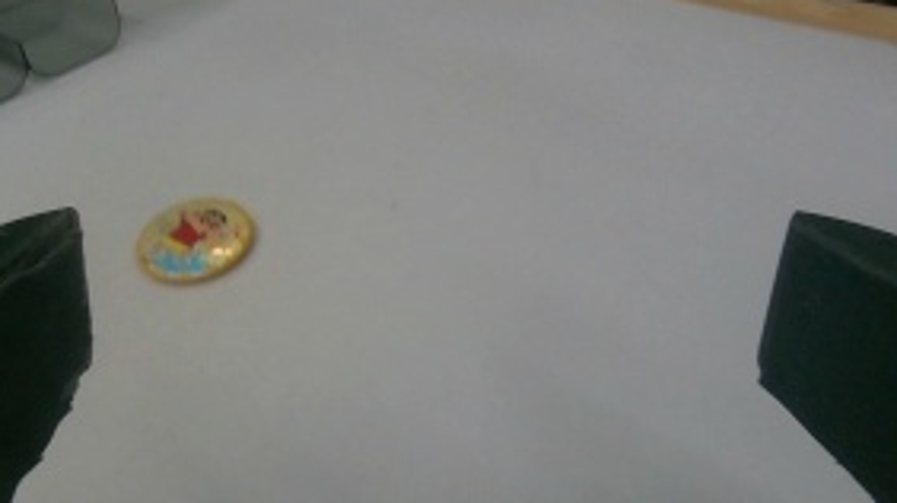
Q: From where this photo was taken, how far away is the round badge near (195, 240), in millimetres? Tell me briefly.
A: The estimated depth of the round badge near (195, 240) from the camera is 258 mm.
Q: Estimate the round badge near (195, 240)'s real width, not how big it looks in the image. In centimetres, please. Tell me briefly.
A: A gripper closing on the round badge near (195, 240) needs an opening of about 4.3 cm.
